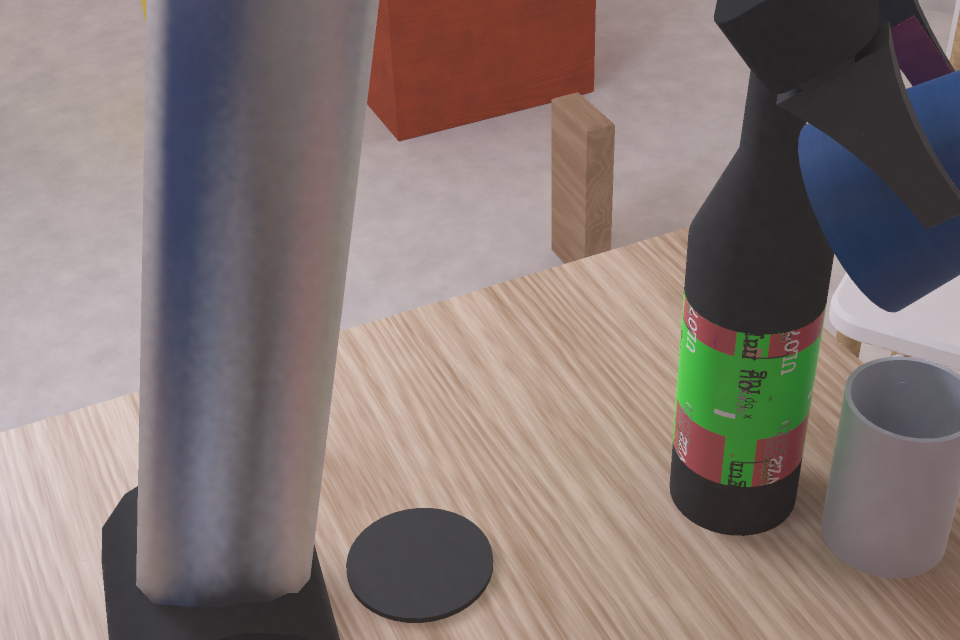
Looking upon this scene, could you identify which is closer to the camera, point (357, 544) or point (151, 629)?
point (151, 629)

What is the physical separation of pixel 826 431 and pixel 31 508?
500 millimetres

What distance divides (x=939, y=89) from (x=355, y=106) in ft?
0.713

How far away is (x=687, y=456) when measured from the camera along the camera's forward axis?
76.8 centimetres

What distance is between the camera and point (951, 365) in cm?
140.5

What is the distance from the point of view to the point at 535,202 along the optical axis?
2.500 m

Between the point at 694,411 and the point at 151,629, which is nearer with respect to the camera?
the point at 151,629

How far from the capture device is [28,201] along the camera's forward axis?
8.406 feet

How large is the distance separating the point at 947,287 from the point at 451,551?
90.1cm

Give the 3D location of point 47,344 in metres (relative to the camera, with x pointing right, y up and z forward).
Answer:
(-0.716, -0.041, 2.202)

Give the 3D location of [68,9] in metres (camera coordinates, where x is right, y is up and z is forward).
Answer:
(-1.012, 0.764, 3.271)

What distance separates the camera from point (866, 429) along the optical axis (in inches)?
27.67

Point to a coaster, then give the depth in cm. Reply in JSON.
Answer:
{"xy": [419, 565], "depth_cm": 76.6}

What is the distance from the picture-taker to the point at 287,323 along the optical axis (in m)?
0.407

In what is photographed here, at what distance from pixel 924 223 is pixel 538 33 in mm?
2308

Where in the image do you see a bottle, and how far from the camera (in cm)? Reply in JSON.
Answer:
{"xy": [749, 332], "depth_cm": 69.1}

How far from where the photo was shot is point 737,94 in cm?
281.1

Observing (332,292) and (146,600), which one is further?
(146,600)

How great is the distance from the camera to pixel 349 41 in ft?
1.198
